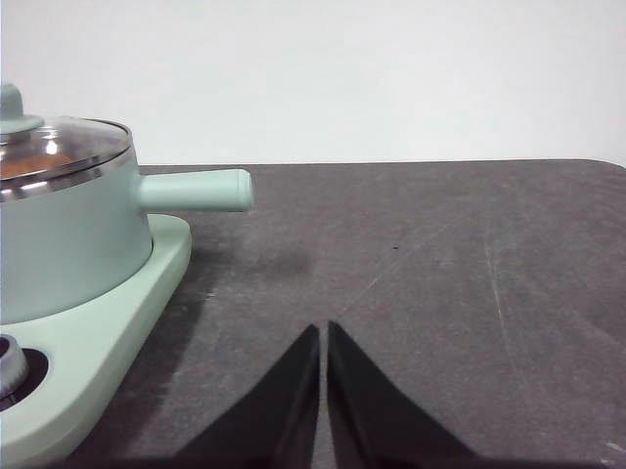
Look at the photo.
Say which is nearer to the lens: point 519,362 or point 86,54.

Of point 519,362 and point 86,54, nearest the camera position is point 519,362.

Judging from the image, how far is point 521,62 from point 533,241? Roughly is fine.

The 3D distance between point 521,62 and point 533,241 comes to 0.33 m.

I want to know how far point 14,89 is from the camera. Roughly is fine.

From where the picture was taken, point 14,89 is about 0.29 m away.

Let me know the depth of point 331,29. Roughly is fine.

The distance from the camera to point 331,29 is 0.65 m.

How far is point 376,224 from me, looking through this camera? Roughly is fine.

The estimated depth of point 376,224 from the camera is 0.52 m.

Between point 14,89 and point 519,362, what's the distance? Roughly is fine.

Measured in 3D, the distance from point 14,89 to point 519,362 is 0.39 m.

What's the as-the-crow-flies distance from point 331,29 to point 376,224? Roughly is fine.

The estimated distance from point 376,224 to point 331,29 is 0.32 m.

